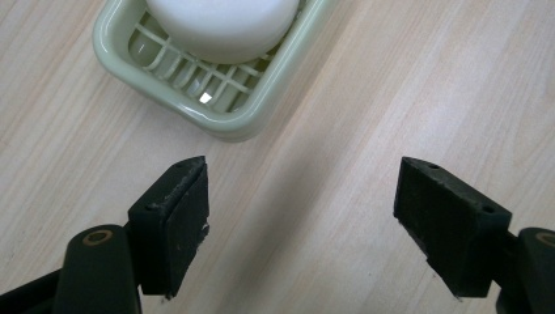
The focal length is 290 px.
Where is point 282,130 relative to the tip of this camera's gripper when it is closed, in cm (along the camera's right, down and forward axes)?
(-0.7, -2.2, 4.4)

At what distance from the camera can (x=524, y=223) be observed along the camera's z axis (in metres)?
0.16

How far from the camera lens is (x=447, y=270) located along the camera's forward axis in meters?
0.07

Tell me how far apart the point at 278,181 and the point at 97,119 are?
0.11 metres

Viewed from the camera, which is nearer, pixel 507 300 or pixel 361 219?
pixel 507 300

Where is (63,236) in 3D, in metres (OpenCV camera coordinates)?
(-0.117, 0.043, 0.154)

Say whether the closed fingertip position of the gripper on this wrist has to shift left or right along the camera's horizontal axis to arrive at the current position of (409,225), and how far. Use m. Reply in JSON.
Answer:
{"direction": "right", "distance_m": 0.033}

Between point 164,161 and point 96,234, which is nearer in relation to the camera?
point 96,234

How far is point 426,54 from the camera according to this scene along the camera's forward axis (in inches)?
6.33

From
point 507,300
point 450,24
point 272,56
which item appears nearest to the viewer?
point 507,300

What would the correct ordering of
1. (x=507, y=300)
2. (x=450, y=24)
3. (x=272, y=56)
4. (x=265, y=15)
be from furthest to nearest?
1. (x=450, y=24)
2. (x=272, y=56)
3. (x=265, y=15)
4. (x=507, y=300)

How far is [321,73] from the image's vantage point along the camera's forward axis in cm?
15.9

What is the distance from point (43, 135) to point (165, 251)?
0.14 meters

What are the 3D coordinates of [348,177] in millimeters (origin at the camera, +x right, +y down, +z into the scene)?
(39, 11, 157)

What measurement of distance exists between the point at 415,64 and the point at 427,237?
0.374 feet

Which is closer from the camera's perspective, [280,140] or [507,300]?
[507,300]

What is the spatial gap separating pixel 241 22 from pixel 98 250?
95 mm

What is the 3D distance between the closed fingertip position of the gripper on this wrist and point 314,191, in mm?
46

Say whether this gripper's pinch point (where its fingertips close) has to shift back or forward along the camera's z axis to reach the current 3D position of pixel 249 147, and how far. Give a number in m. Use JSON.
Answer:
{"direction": "forward", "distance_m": 0.044}

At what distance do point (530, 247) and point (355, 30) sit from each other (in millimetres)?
136

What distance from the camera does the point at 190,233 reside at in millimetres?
80

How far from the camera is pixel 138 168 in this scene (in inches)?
6.13

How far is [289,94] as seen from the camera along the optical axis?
0.520 feet

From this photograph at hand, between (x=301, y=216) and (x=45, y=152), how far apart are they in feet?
0.48

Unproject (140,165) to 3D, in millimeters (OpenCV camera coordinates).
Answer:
(-75, 5, 156)

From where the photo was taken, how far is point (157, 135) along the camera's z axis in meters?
0.16

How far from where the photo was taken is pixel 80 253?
5.9 cm
